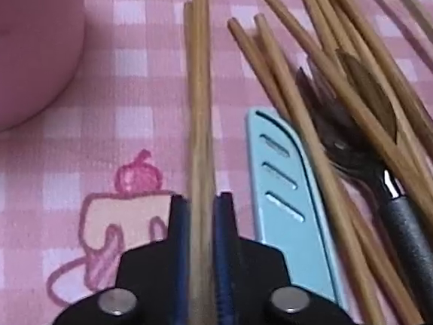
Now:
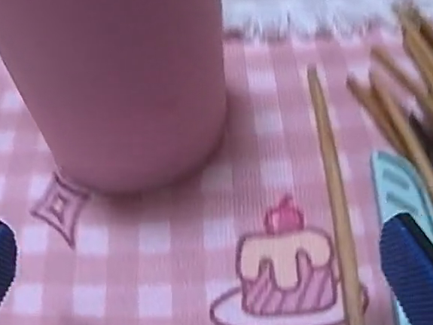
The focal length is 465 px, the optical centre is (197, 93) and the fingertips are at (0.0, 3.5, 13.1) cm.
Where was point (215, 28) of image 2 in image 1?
out of view
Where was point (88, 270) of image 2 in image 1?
out of view
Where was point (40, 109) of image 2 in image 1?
out of view
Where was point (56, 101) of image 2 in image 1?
out of view
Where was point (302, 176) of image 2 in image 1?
[164, 129]
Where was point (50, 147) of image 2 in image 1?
out of view
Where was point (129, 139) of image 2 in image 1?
out of view
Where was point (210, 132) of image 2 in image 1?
[60, 67]
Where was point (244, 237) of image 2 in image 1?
[90, 198]
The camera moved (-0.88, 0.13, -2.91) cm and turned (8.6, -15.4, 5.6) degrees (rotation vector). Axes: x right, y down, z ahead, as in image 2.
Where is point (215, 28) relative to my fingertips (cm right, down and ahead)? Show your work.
Match in image 1: out of view, so can't triangulate
Depth ≈ 15.2 cm
Right of the camera = (x - centre x) × depth / focal length = (215 - 197) × 15.2 / 465 = 0.6 cm
Down from the camera = (y - centre y) × depth / focal length = (28 - 93) × 15.2 / 465 = -2.1 cm
Offset = (right, down, depth) - fingertips = (0.6, -2.1, 15.2) - (0.0, 3.5, 13.1) = (0.6, -5.6, 2.1) cm
Between the fingers? no
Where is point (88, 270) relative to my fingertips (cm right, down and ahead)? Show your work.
Match in image 1: out of view, so can't triangulate
Depth ≈ 15.9 cm
Right of the camera ≈ -4.0 cm
Down from the camera ≈ 6.5 cm
Offset = (right, down, depth) - fingertips = (-4.0, 6.5, 15.9) - (0.0, 3.5, 13.1) = (-4.0, 3.0, 2.8) cm
Between the fingers? no
